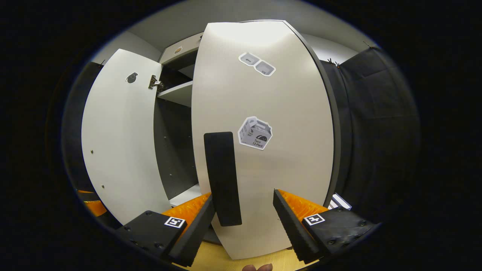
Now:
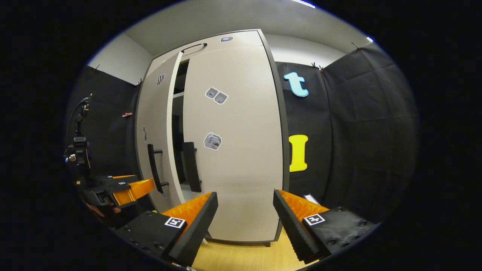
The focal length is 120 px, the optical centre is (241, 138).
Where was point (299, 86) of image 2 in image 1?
hidden
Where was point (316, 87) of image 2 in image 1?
[335, 83]
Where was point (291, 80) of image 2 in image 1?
hidden
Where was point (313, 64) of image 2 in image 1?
[329, 60]
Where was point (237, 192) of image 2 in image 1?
hidden
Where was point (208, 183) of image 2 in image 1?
[244, 187]
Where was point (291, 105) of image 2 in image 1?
hidden
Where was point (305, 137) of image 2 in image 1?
hidden
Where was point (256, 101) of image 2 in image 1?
[304, 83]
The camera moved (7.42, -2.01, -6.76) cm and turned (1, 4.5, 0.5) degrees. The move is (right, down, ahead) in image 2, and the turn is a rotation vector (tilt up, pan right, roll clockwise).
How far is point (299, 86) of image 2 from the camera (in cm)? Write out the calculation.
Match in image 1: hidden, so can't triangulate
Depth by eye ≈ 81.2 cm
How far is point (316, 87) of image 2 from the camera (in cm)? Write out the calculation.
Match in image 1: (335, 83)
Lens distortion: too large to triangulate
Depth by eye ≈ 79.6 cm
